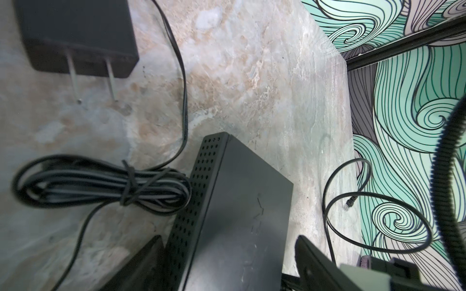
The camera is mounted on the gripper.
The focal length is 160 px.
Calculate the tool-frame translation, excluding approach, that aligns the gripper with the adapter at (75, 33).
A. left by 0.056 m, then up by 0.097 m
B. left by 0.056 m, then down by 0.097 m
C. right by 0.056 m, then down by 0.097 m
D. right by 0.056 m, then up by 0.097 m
A. left by 0.056 m, then up by 0.097 m

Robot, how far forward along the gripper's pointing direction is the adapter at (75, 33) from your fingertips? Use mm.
11 mm

